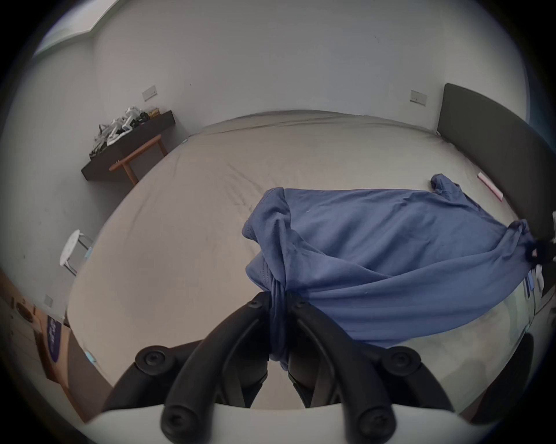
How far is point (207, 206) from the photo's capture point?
15.47 inches

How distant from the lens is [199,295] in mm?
241

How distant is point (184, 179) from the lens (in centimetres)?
51.5

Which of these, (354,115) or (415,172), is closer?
(415,172)

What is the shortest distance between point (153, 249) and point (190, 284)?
0.519ft

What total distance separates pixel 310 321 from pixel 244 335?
33 millimetres

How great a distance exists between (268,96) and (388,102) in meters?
0.896

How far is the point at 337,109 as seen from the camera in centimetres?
95.5

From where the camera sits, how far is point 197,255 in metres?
0.295

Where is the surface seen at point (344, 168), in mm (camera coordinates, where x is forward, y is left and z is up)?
(447, -197, 160)

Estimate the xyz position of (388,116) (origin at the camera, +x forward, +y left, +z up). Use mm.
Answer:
(905, -848, 815)

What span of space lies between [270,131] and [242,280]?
0.733 meters

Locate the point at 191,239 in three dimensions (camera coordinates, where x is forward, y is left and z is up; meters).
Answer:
(0.326, 0.189, -0.037)

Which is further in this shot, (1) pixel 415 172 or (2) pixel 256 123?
(2) pixel 256 123

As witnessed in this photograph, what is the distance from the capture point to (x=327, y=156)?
0.504 meters

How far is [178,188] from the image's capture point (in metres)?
0.481

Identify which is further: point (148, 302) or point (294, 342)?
point (148, 302)

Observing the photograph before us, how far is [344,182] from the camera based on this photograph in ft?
1.314

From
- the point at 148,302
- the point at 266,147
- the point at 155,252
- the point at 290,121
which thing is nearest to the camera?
the point at 148,302

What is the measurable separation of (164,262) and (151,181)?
0.501 m

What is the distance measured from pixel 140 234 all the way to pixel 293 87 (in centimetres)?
120.0

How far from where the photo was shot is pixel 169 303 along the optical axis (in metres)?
0.231

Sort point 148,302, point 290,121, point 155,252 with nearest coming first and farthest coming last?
point 148,302 → point 155,252 → point 290,121
